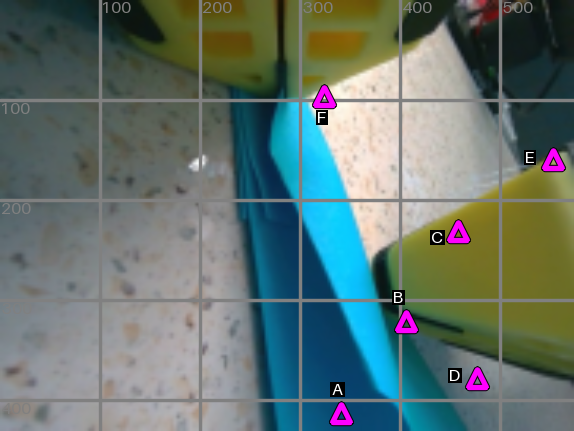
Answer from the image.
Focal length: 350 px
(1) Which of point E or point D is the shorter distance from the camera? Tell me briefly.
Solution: Point E is closer to the camera.
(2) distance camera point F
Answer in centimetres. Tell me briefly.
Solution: 11.9 centimetres, roughly.
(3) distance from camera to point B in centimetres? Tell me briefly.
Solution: Close to 9.1 centimetres.
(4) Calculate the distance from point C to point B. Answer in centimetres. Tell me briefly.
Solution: approx 3.1 centimetres
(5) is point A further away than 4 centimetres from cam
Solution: yes
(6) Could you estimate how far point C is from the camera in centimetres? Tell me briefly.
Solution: That's 7.2 centimetres.
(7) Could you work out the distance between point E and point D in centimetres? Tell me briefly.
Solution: I get 15.5 centimetres.
